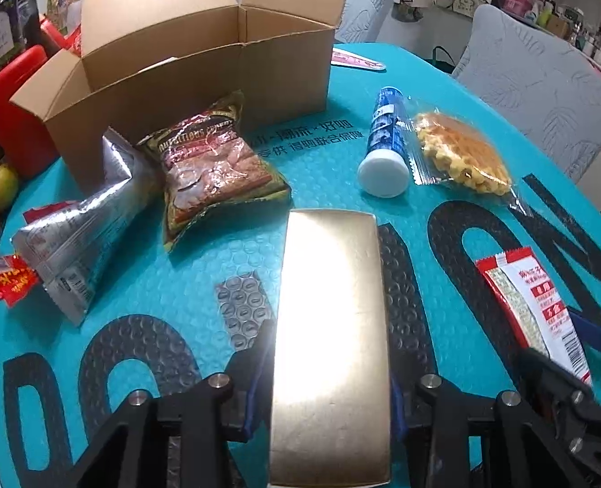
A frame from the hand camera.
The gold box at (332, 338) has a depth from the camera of 8.2 cm.
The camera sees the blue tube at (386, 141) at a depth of 16.7 cm.
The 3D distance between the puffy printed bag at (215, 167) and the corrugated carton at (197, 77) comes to 7.2 cm.
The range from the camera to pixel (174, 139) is 14.7 cm.
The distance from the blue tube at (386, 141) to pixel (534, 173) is 19.1 cm.
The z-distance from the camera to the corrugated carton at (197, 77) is 15.2 cm.
